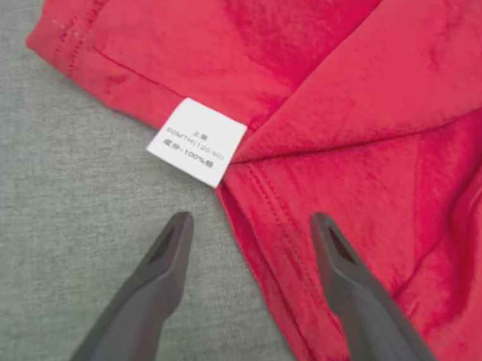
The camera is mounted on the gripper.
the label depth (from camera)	4.3 inches
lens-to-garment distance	5.3 inches
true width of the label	1.0 inches
